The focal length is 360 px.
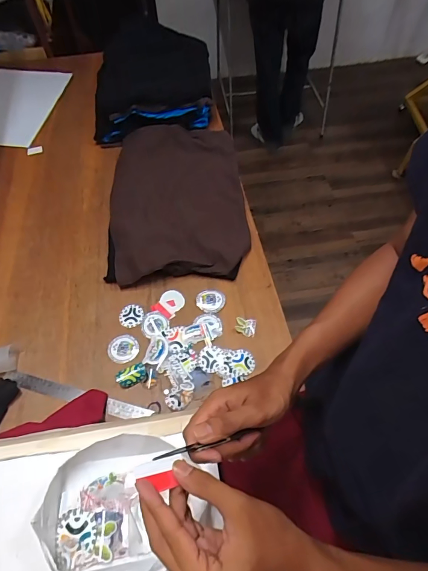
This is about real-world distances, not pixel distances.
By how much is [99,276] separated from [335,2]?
2099mm

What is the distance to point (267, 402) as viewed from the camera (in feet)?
1.194

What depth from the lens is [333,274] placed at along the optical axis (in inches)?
70.32

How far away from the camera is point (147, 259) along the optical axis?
0.817 metres

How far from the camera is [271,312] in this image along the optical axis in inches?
31.80

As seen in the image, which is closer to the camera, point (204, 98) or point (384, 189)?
point (204, 98)

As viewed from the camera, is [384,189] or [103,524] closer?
[103,524]

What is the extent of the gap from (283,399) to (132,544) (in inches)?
10.54

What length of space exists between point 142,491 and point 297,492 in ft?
1.441

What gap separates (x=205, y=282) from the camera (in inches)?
33.26

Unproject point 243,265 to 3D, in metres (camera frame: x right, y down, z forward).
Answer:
(0.071, -0.048, 0.860)

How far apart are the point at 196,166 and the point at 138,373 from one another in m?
0.632

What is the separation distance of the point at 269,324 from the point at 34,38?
1.355m

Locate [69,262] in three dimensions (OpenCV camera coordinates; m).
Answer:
(-0.348, -0.054, 0.868)

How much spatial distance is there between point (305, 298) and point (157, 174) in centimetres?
98.8

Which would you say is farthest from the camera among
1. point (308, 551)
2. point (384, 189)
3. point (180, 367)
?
point (384, 189)

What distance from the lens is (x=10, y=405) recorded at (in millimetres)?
698

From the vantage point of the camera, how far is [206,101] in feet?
3.525

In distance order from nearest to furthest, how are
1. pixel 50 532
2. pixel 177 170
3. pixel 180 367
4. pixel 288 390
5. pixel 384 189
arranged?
1. pixel 288 390
2. pixel 50 532
3. pixel 180 367
4. pixel 177 170
5. pixel 384 189

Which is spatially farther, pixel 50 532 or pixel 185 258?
pixel 185 258

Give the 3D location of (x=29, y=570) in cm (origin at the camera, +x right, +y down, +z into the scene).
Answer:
(-22.3, 34.3, 43.6)

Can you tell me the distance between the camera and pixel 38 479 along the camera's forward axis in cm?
48.3

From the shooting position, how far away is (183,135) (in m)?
1.083
